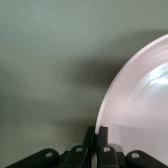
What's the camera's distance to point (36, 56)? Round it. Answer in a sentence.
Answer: I'd estimate 0.19 m.
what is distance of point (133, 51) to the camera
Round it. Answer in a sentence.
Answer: I'd estimate 0.18 m.
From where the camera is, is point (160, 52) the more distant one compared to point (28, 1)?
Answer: No.
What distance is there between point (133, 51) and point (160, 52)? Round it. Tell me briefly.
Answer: approx 0.03 m
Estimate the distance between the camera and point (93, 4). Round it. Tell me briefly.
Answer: Approximately 0.18 m.
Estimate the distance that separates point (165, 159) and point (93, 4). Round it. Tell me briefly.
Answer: roughly 0.19 m
